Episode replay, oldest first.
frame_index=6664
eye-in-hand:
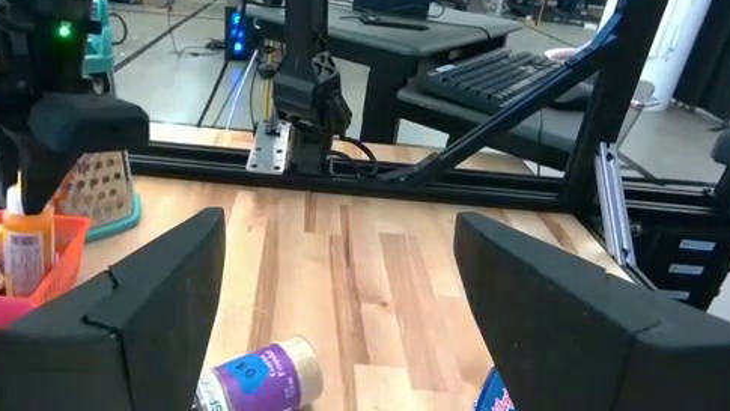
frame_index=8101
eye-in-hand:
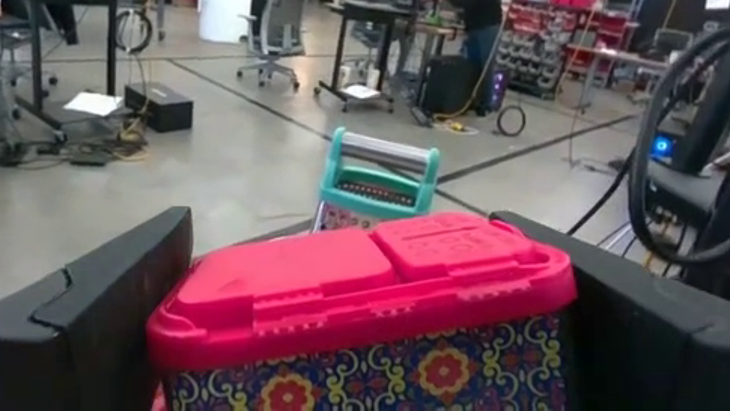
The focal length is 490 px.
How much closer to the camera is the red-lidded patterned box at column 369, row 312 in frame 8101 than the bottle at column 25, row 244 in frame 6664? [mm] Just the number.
300
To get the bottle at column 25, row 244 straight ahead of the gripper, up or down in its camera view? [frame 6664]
down
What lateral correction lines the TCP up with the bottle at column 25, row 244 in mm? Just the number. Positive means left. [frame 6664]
217
